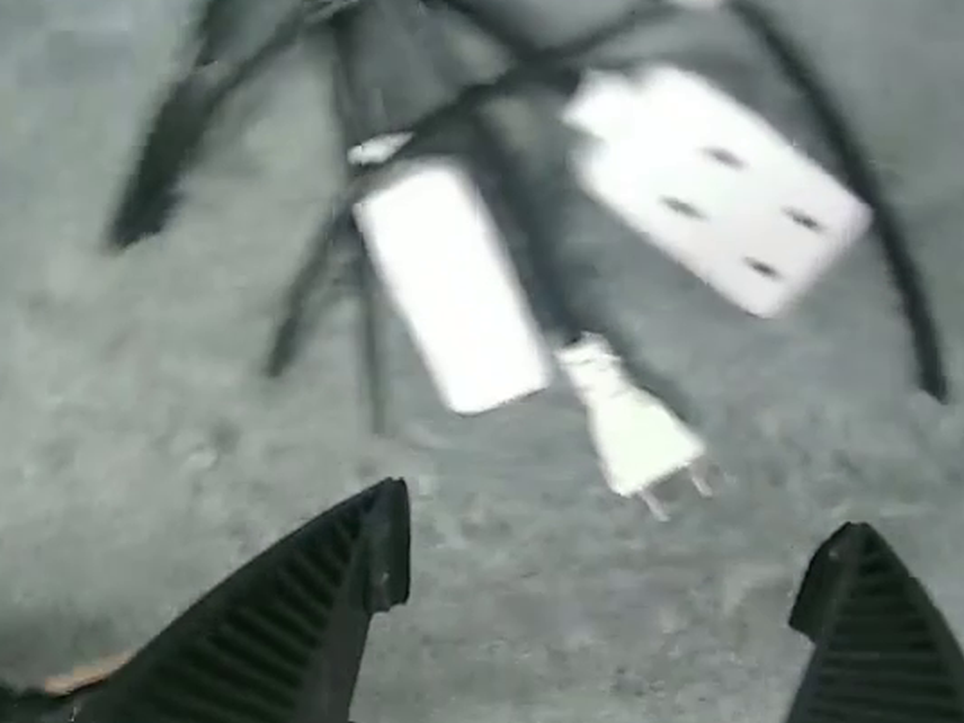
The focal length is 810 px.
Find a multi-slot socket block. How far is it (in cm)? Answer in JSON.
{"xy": [718, 187], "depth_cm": 18.3}
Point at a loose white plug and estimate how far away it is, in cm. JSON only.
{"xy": [637, 439], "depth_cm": 21.0}
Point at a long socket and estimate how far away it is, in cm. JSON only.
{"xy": [448, 288], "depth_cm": 19.0}
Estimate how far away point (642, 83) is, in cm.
17.3
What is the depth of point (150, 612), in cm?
24.4
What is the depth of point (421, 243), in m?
0.186
